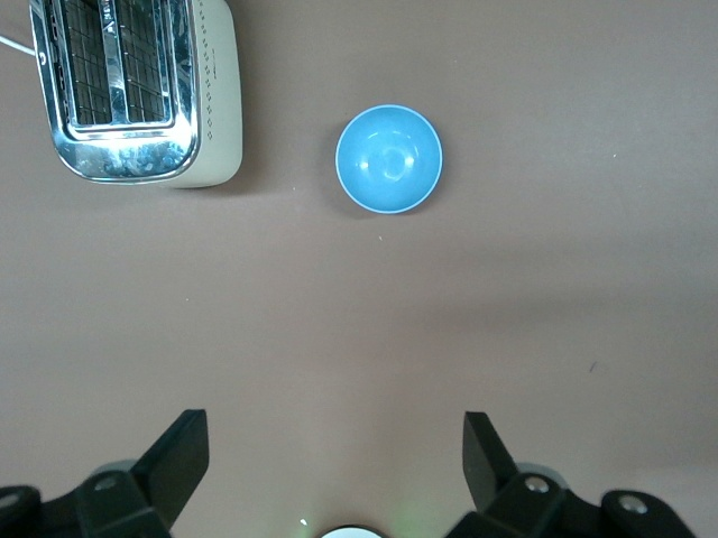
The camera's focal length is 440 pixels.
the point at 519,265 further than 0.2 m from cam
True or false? true
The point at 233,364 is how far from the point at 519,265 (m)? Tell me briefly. About 0.444 m.
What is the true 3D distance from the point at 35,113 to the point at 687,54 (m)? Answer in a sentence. It's about 0.885 m.
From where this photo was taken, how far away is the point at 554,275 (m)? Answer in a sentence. The point at 554,275 sits about 0.623 m away.
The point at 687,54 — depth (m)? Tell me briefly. 0.574 m from the camera.
